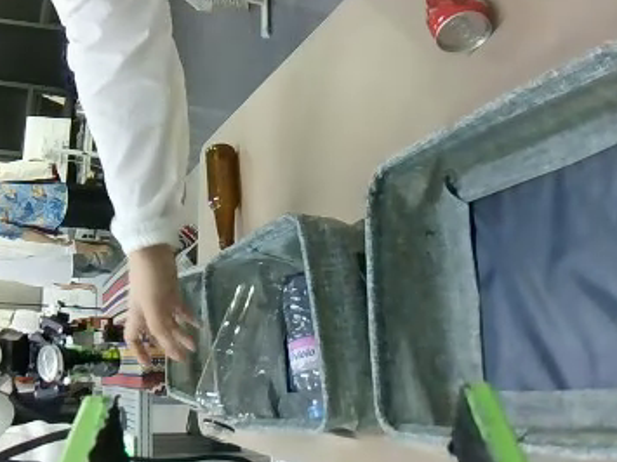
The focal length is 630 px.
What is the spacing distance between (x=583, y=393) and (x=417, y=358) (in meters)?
0.152

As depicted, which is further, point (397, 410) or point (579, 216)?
point (397, 410)

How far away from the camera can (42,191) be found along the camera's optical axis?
13.601ft

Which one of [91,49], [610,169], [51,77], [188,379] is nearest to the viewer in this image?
[610,169]

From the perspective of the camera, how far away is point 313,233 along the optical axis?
605mm

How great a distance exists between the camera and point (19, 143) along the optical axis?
5572 millimetres

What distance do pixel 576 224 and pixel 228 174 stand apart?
2.442 feet

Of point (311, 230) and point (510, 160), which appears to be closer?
point (510, 160)

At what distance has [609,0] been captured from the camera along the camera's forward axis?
0.407 metres

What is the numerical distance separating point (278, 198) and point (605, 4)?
1.953 ft

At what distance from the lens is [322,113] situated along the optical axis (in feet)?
2.676

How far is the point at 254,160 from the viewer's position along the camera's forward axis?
1.029 m

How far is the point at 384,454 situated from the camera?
631 millimetres

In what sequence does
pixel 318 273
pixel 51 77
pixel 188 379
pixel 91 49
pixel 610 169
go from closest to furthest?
pixel 610 169 < pixel 318 273 < pixel 91 49 < pixel 188 379 < pixel 51 77

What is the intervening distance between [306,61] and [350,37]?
124 mm

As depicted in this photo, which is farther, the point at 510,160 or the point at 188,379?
the point at 188,379

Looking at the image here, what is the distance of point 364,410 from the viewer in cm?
59.4

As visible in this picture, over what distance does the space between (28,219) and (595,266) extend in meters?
4.292

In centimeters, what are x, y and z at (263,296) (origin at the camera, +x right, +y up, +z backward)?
(-6.2, -9.1, -87.0)

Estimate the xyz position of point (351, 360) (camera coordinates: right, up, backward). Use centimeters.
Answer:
(4.2, -12.3, -58.8)

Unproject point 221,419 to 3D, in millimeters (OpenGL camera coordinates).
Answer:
(-113, -249, -800)

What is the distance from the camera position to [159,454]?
2524 millimetres

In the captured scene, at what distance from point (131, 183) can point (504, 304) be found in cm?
45.6
